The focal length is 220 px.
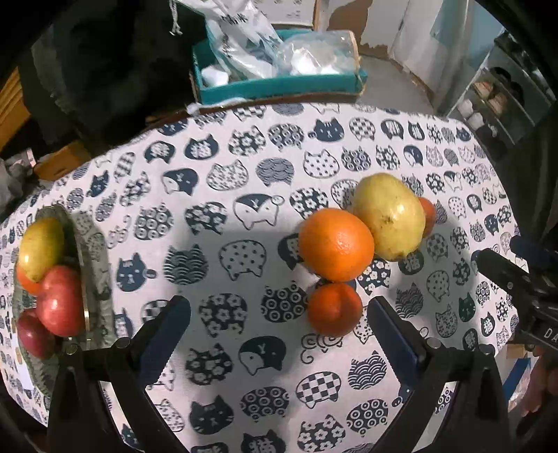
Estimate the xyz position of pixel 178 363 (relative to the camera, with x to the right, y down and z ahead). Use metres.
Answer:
(-0.080, 0.103, 0.135)

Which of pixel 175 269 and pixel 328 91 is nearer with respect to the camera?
pixel 175 269

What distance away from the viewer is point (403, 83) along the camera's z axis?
994 mm

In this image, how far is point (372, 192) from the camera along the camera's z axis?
0.17 meters

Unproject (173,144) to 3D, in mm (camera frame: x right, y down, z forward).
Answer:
(-117, -103, 207)

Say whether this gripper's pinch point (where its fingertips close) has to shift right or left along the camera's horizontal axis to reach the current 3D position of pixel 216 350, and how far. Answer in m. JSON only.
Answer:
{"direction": "left", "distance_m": 0.050}

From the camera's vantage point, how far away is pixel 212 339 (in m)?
0.15

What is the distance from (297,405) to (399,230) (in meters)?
0.17

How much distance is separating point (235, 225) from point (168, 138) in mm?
136

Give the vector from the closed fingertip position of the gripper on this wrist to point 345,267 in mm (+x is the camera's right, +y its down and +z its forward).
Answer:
(49, -11, 17)

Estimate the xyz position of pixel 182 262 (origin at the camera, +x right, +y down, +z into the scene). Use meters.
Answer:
(-0.081, 0.024, 0.169)

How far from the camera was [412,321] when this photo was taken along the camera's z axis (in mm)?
176

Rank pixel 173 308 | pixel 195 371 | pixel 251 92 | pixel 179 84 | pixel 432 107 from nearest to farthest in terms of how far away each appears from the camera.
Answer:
pixel 173 308, pixel 195 371, pixel 251 92, pixel 179 84, pixel 432 107

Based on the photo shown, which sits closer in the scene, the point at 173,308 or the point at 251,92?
the point at 173,308

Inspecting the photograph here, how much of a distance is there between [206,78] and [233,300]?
45.1cm

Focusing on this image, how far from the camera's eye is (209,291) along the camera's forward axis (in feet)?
0.56

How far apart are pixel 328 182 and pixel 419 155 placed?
16.7 centimetres

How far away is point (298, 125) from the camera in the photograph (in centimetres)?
22.9

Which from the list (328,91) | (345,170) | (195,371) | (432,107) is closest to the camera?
(195,371)

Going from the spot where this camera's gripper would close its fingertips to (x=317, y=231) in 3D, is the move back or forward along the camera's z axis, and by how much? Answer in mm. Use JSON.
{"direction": "forward", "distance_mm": 20}

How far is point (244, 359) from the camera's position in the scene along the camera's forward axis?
0.508ft

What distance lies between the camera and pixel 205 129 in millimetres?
216

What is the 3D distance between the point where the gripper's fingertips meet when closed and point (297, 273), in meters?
0.06

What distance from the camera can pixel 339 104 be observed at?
24.1cm

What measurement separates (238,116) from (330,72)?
28.0 centimetres

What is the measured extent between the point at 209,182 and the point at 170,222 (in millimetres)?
58

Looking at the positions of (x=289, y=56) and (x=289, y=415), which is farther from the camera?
(x=289, y=56)
